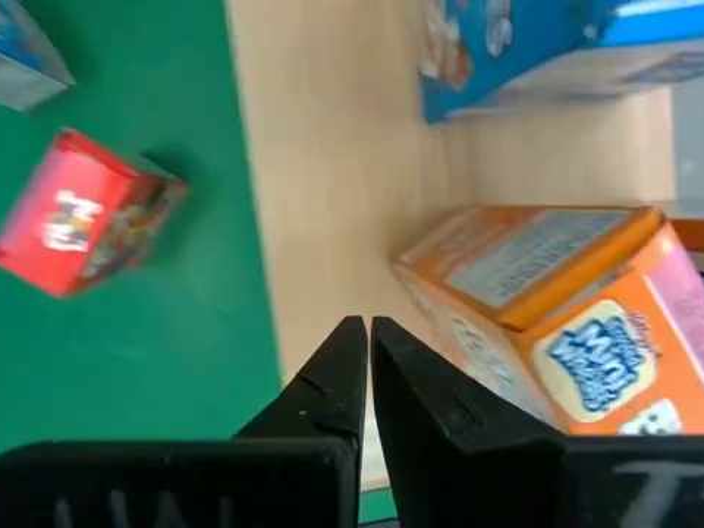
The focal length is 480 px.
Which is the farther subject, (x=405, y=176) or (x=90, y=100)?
(x=90, y=100)

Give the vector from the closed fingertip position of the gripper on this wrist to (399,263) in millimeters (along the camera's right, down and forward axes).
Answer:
(14, -19, 102)

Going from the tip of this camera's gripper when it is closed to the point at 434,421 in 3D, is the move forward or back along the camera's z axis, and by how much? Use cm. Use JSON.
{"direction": "back", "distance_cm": 4.6}

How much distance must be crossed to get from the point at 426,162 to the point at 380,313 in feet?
0.23

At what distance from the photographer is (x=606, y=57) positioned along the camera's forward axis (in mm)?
114

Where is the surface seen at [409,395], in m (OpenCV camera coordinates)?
(0.009, 0.020, 0.074)

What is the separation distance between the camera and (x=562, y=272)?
0.11m

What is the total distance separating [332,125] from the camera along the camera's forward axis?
0.691ft

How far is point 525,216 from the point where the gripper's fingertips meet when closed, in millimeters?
75

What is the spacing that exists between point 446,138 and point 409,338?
14.7 centimetres

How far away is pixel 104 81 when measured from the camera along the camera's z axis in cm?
32.9

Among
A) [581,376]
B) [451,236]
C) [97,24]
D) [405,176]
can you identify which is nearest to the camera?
[581,376]

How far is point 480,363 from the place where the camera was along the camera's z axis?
15.1cm

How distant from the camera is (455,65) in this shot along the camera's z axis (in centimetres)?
16.8

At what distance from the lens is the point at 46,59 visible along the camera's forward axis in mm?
297

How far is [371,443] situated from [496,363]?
11.5cm

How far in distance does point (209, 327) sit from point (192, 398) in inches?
2.23

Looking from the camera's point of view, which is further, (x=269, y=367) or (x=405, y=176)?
(x=269, y=367)

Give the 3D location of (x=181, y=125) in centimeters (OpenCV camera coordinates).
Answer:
(-12.3, -10.0, 34.0)

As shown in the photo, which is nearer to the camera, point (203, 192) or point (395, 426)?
point (395, 426)

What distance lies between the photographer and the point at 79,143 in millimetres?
220

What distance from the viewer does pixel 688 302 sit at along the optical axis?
104mm

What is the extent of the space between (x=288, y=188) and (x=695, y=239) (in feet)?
0.49

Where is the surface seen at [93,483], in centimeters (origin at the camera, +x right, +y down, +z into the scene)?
(-2.0, 1.7, 3.5)

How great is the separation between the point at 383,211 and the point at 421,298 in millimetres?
46

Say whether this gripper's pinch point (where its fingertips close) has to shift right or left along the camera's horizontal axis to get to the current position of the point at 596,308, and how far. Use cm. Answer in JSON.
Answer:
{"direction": "right", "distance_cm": 4.5}

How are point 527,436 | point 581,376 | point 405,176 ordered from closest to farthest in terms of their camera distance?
point 527,436 → point 581,376 → point 405,176
